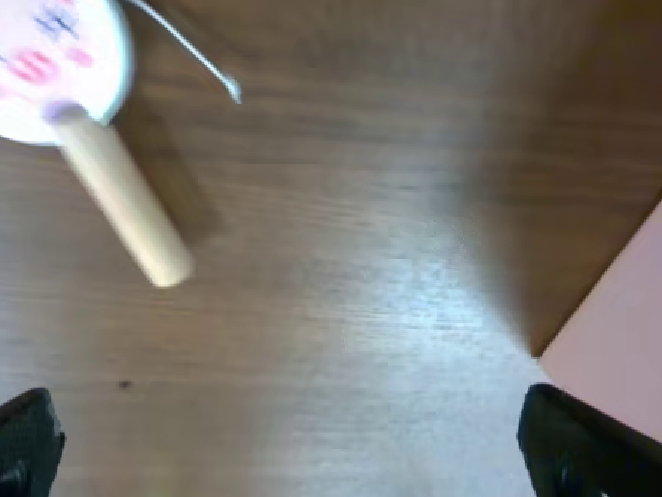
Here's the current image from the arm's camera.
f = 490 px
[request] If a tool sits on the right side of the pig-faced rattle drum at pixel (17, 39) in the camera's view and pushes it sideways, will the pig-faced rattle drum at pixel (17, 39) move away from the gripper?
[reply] Yes.
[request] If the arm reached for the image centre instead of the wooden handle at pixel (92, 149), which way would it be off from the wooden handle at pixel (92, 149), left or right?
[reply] Right.
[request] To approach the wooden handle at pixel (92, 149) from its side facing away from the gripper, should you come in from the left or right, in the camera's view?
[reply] Left.
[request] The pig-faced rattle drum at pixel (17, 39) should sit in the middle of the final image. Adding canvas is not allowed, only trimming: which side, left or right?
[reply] Right.
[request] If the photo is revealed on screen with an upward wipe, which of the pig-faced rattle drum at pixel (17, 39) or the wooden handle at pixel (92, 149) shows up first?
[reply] The wooden handle.
